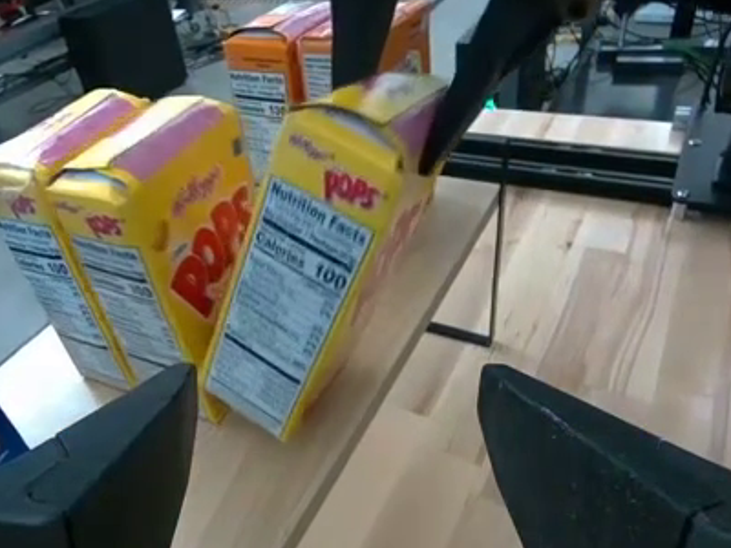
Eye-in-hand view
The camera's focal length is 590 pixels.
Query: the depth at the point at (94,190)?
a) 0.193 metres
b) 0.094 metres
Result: a) 0.193 metres
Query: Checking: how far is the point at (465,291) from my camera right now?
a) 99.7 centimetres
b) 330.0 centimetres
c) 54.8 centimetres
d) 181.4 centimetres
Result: c) 54.8 centimetres
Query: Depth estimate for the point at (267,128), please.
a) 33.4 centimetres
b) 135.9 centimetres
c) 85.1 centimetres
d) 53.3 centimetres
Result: a) 33.4 centimetres
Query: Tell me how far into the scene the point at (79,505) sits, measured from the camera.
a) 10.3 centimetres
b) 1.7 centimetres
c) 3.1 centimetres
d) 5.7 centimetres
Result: d) 5.7 centimetres
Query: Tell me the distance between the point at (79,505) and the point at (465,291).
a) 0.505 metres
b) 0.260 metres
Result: a) 0.505 metres
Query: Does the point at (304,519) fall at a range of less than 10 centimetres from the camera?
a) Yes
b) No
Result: b) No
